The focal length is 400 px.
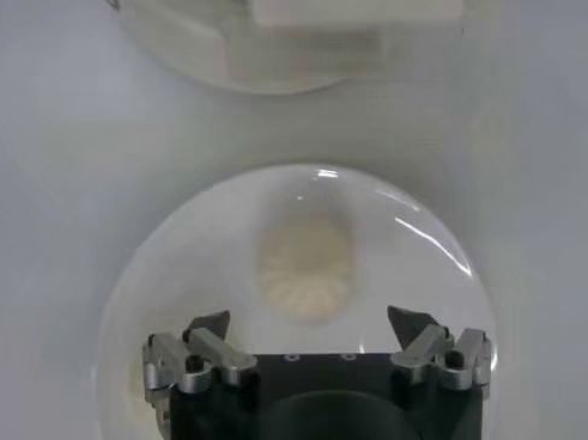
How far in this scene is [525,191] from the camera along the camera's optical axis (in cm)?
35.0

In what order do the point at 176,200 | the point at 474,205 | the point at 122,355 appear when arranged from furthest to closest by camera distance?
the point at 474,205 > the point at 176,200 > the point at 122,355

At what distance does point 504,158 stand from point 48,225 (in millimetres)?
383

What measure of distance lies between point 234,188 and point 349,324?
142 millimetres

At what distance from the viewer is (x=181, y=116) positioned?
0.318 m

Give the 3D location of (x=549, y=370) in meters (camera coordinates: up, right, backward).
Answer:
(-0.132, 0.224, -0.341)

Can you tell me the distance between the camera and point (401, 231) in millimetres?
320

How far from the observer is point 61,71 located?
309 millimetres

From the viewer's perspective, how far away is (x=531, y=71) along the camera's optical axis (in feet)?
1.180

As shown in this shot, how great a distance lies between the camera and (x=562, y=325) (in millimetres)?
345

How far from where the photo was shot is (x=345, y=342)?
0.317 meters

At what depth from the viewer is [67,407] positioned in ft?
0.952

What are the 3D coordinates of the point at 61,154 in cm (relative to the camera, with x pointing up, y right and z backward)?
(5.0, -18.0, -30.4)

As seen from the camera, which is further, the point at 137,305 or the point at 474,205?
the point at 474,205

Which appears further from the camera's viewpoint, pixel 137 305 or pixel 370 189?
pixel 370 189

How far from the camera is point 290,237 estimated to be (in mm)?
312

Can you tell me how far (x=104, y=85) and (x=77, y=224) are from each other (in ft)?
0.367

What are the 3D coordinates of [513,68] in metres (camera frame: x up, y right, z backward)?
(0.137, 0.199, -0.358)

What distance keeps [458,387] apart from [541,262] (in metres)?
0.254

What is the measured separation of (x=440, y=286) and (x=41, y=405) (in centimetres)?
32.2

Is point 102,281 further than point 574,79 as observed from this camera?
No

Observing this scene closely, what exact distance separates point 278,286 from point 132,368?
0.404 feet

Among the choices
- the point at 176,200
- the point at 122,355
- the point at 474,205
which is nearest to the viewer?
the point at 122,355
